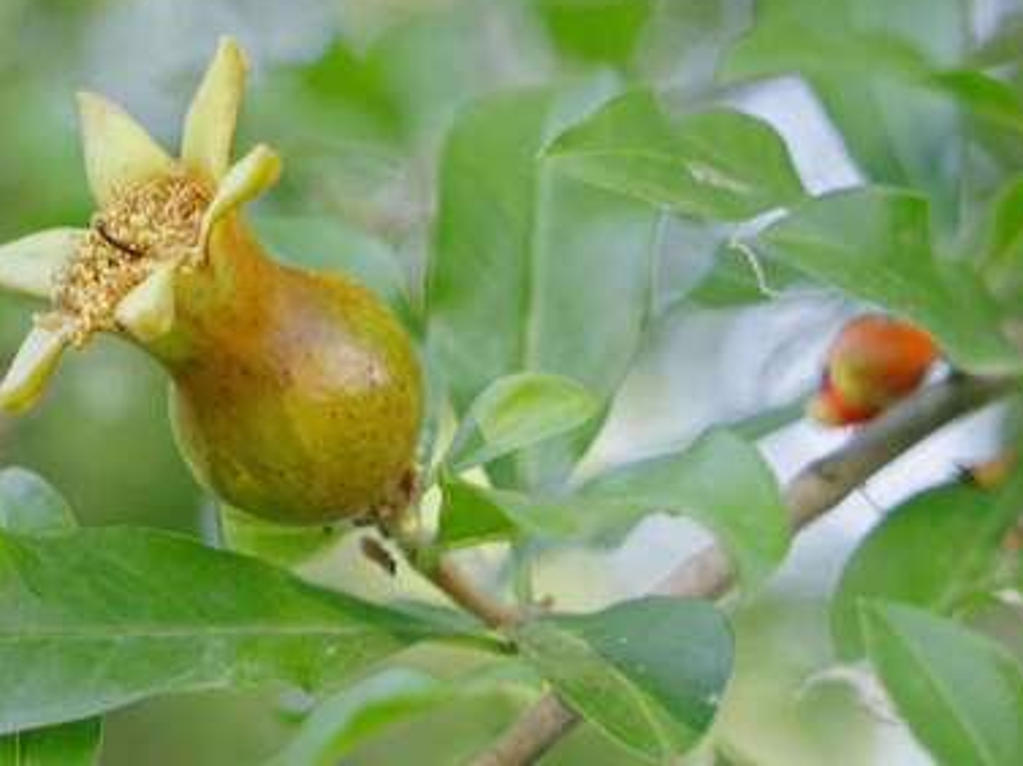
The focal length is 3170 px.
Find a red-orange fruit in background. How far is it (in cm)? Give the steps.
Position in the image: (872, 368)
Opposite edges: (812, 416), (921, 330)
Span in the image = sqrt((921 - 812)^2 + (416 - 330)^2) = 139 px
Actual span ≈ 1.7 cm
Distance = focal length * actual span / span in the image = 3170 * 1.7 / 139 = 38.8 cm
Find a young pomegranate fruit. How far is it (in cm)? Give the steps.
Position in the image: (221, 316)
Opposite edges: (80, 99), (383, 495)
Span in the image = sqrt((383 - 80)^2 + (495 - 99)^2) = 499 px
Actual span ≈ 4.9 cm
Distance = focal length * actual span / span in the image = 3170 * 4.9 / 499 = 31.1 cm
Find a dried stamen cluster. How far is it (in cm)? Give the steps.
Position in the image: (126, 251)
Opposite edges: (52, 327), (196, 177)
Span in the image = sqrt((196 - 52)^2 + (327 - 177)^2) = 208 px
Actual span ≈ 2.0 cm
Distance = focal length * actual span / span in the image = 3170 * 2.0 / 208 = 30.5 cm
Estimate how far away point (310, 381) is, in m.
0.309
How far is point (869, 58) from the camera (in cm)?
36.3
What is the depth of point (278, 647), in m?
0.316
